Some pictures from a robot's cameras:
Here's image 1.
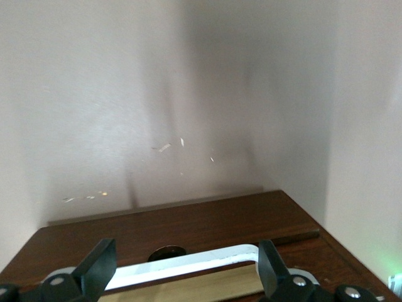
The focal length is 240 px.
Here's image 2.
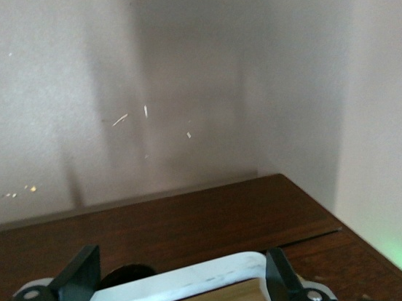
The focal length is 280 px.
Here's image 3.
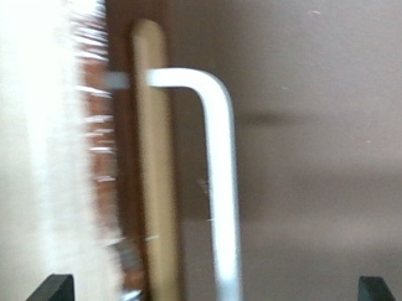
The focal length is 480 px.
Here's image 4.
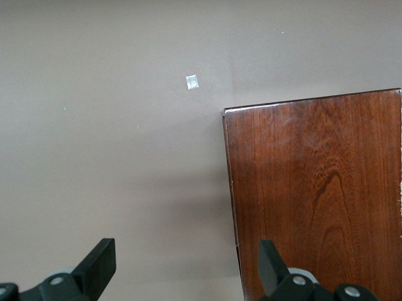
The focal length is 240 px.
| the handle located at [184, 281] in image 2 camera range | 5.3 inches |
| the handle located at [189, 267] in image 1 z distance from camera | 7.3 inches |
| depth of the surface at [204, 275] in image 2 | 5.5 inches |
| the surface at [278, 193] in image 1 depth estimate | 13.8 inches |
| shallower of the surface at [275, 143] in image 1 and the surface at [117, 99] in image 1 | the surface at [117, 99] in image 1 |
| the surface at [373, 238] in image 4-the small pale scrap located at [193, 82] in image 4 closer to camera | the surface at [373, 238] in image 4 |
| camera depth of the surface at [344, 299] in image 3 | 13.8 inches |
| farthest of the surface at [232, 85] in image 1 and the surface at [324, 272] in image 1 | the surface at [232, 85] in image 1 |
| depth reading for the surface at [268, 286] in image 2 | 5.6 inches |
